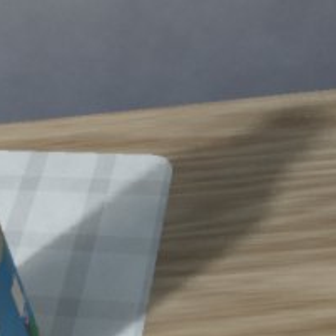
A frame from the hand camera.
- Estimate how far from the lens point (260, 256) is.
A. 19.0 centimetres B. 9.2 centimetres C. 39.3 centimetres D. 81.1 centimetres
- C.
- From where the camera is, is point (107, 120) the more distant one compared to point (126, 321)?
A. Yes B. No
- A.
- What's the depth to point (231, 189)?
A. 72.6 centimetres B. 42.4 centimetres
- B.
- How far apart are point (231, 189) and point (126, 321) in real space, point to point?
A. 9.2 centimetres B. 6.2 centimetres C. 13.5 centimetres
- A.
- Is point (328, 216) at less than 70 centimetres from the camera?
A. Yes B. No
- A.
